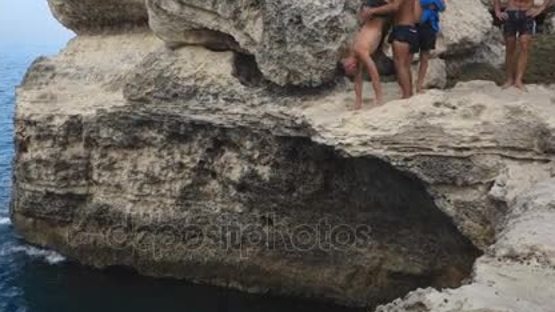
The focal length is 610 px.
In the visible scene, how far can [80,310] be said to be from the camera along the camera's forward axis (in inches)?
533

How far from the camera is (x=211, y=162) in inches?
541

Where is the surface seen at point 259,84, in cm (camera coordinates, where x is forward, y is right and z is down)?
(1265, -38, -148)

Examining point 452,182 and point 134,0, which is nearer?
point 452,182

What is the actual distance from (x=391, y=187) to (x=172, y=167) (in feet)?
17.1

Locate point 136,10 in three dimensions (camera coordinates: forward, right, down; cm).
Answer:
(1688, -395, -410)

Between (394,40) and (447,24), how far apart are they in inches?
145

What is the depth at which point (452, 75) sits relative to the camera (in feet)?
45.9

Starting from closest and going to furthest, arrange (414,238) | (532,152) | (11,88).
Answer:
(532,152)
(414,238)
(11,88)

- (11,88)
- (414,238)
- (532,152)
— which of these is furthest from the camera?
(11,88)

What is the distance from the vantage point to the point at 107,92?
15.2m

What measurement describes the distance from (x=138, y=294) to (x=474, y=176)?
8.31 metres

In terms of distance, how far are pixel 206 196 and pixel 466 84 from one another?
6.17 metres

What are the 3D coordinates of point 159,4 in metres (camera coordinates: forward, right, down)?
(13.59, -2.66, -3.41)

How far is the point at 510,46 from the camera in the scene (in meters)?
12.2

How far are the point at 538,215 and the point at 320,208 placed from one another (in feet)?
20.7

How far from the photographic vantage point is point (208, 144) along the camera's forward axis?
44.6 ft

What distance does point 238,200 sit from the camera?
45.1 ft

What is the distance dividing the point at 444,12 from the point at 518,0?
3.05 meters

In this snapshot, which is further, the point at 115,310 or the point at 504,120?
the point at 115,310

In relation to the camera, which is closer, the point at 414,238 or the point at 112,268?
the point at 414,238

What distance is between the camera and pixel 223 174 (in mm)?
13586

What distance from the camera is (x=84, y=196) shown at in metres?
15.3
